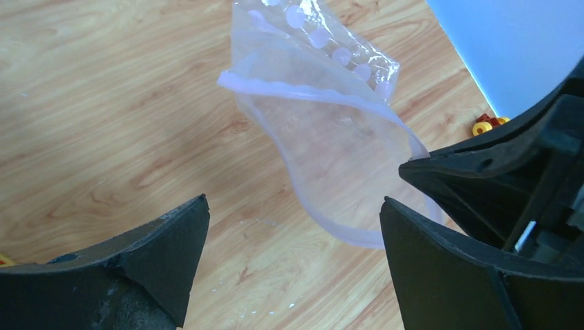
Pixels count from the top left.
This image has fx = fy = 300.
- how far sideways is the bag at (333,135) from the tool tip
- right 0.052 metres
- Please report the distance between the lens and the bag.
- approx. 0.419 metres
